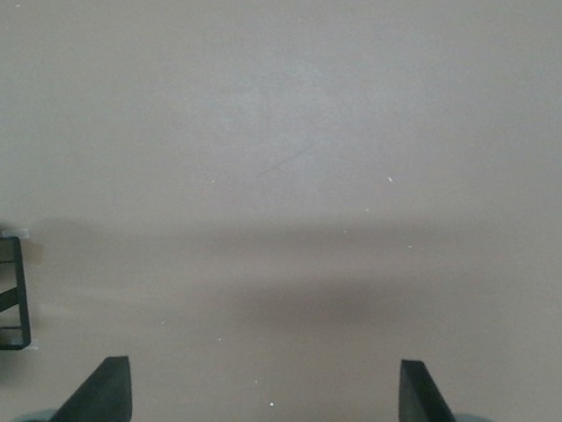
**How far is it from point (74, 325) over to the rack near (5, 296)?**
about 8.1 cm

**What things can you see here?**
I can see a black open frame with bars at the left edge, two dark gripper fingers at the bottom, and a plain greyish-beige surface with small white specks.

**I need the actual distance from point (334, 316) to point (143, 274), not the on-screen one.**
about 22.6 cm

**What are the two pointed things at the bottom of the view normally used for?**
They look like gripper fingers, which are used for grasping and holding objects.

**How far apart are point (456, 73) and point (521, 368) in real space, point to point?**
about 35.0 cm

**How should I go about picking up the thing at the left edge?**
Take hold of one of its bars gently but firmly, and lift it slowly so it doesn't scrape the surface.

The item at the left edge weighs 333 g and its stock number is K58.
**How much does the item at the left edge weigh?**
333 g

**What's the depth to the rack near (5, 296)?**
about 50.6 cm

